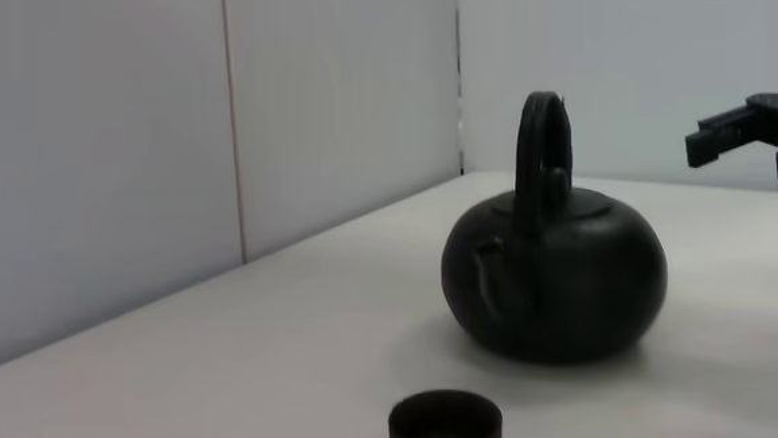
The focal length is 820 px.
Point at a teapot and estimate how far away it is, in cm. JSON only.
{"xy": [556, 272], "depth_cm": 44.8}
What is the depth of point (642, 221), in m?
0.495
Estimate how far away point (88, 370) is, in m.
0.511
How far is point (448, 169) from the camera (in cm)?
99.7
